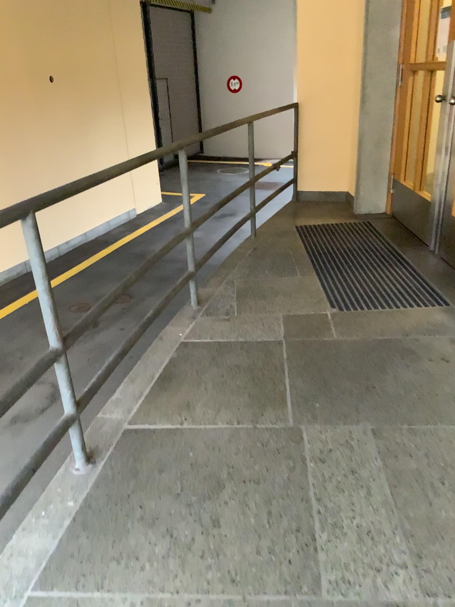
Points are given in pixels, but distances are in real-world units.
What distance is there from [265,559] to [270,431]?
55 centimetres

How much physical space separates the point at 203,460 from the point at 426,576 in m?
0.77

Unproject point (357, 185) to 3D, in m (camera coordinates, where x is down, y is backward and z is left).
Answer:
(-1.01, -4.54, -1.19)

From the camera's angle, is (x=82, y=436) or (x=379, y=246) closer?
(x=82, y=436)

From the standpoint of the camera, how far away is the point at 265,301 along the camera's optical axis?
2959 mm

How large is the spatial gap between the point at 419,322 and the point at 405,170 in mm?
1895

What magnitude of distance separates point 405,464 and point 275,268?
6.42ft

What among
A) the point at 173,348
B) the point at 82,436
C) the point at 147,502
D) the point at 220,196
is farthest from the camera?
the point at 220,196

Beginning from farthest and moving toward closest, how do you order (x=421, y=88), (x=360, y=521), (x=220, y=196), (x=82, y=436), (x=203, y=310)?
(x=421, y=88), (x=220, y=196), (x=203, y=310), (x=82, y=436), (x=360, y=521)

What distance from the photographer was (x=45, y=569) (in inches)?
54.7

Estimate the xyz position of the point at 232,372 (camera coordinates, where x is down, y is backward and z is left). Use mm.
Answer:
(342, -2279, -26)

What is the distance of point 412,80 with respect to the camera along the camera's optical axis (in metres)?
3.81

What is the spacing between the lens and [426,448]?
1750mm

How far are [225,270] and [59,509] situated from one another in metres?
2.13

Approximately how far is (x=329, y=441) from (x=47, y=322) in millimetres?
1057

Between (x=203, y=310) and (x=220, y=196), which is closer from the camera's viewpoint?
(x=203, y=310)

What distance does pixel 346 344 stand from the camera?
246 cm

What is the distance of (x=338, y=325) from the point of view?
8.62 feet

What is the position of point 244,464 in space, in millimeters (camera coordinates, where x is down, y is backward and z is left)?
(576, -1725, -60)

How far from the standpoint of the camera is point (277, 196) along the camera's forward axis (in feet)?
14.9

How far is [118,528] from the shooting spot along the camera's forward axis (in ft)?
4.92

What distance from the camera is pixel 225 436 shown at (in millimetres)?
1872

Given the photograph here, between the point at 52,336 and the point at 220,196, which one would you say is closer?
the point at 52,336
